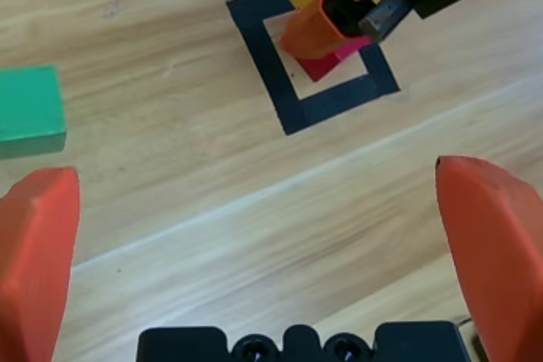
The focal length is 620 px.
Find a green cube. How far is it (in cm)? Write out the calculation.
Location: (24, 106)
Opposite edges: (19, 69), (30, 155)
Span in the image = √((30 − 19)² + (155 − 69)²) = 87 px
True span ≈ 5.0 cm
Distance = focal length × true span ÷ span in the image = 620 × 5.0 ÷ 87 = 35.6 cm
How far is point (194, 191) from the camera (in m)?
0.39
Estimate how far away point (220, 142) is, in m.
0.40
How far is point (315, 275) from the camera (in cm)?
39.7
